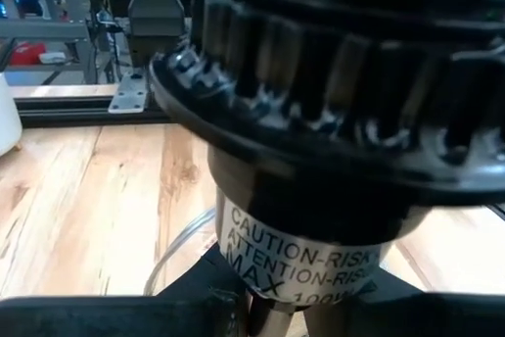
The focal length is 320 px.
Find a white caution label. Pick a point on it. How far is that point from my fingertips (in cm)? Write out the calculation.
Where the fingertips would meet: at (278, 231), depth ≈ 11.0 cm
White caution label: at (303, 271), depth ≈ 5.4 cm
Forward = object depth - fingertip depth = 5.4 - 11.0 = -5.6 cm
Right of the fingertips ≈ -0.1 cm
Down from the fingertips ≈ -0.3 cm
Straight-line distance = √(forward² + right² + down²) = √((-5.6)² + (-0.1)² + (-0.3)²) = 5.6 cm
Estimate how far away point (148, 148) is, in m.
0.346
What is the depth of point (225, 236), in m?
0.061
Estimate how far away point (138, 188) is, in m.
0.297
